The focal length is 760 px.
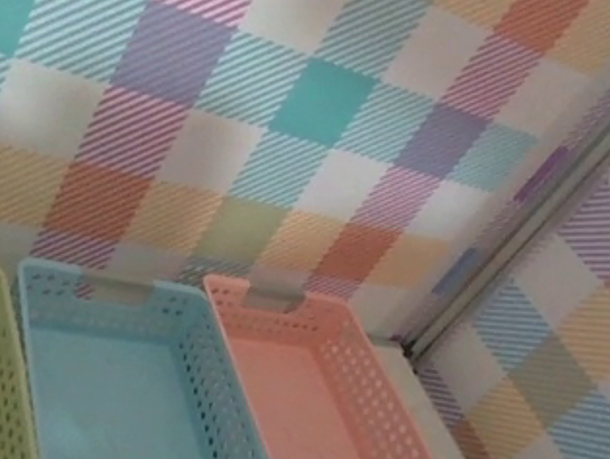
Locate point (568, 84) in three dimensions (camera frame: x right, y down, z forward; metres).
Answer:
(0.292, -0.164, 0.898)

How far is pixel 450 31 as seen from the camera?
77.4 centimetres

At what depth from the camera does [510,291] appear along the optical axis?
1056 mm

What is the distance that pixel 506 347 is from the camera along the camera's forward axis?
104.8cm

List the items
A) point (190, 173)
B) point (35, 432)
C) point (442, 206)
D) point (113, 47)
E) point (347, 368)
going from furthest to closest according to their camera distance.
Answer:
point (442, 206) → point (347, 368) → point (190, 173) → point (113, 47) → point (35, 432)

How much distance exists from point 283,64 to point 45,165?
0.797ft

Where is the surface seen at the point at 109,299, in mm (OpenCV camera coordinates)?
(-195, 69, 740)

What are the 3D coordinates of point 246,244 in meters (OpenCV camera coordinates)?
(-0.068, 0.018, 0.870)

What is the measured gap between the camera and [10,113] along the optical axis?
0.636 meters

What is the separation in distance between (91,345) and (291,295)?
0.790 feet

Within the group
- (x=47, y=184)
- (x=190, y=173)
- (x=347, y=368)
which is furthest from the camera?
(x=347, y=368)

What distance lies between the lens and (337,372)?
2.994 ft

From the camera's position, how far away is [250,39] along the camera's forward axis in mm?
686

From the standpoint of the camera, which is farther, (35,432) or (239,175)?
(239,175)

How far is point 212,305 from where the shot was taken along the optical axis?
77.4 centimetres

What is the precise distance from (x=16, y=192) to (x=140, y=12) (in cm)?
21.2

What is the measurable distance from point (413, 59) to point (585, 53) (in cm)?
21.9

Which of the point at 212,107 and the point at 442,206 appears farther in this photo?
the point at 442,206

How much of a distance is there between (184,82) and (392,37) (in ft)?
0.683

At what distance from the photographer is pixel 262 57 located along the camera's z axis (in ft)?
2.312

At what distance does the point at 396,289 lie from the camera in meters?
1.050

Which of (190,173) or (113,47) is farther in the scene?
(190,173)

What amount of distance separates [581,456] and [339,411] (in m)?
0.295
